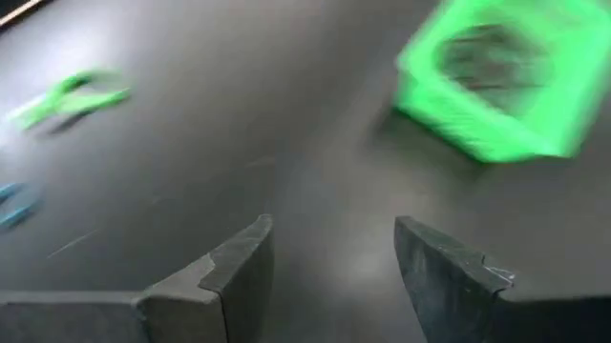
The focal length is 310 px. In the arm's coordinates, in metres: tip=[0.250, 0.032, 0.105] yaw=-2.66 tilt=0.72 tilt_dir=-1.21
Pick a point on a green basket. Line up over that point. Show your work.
Green basket: pixel (563, 25)
Going straight down, the gripper lands at: (306, 260)
Error right in the picture ≈ 0.210 m
Error up in the picture ≈ 0.185 m
Picture right, in the arm's axes = (cos(yaw), sin(yaw)) = (cos(-2.66), sin(-2.66)) = (-0.886, -0.463)
Picture up, in the arm's axes = (-sin(yaw), cos(yaw)) = (0.463, -0.886)
Move = error right × picture right + error up × picture up = 0.210 × (-0.886, -0.463) + 0.185 × (0.463, -0.886) = (-0.100, -0.261) m
Target = tip + move = (0.250, 0.032) + (-0.100, -0.261) = (0.150, -0.229) m
Distance to move = √((-0.100)² + (-0.261)²) = 0.280 m
Lined up already (within 0.02 m)? 0.280 ≥ 0.02, so no
